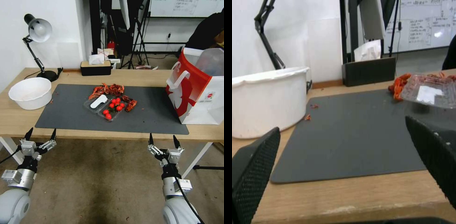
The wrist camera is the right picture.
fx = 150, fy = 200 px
What's the z-distance of the container at 433,93 from the camera? Report lengths in centimetres.
Answer: 38.0
What's the range from the camera to the spot at 373,154? Report lengths in centimetres.
Answer: 23.5
Range to the spot at 365,137? Report lengths in centimetres.
Answer: 28.1
Quick one: depth of the spot at 405,133? Report lengths in centimetres.
Answer: 28.1
Estimate the camera's range to the spot at 447,167. Report lengths in centimetres.
Answer: 8.3
Given the spot at 336,166 and the spot at 406,42, return the one farther from the camera.
Answer: spot at 406,42
Depth estimate for the spot at 350,169, please. Report lengths in centimetres.
Answer: 21.0
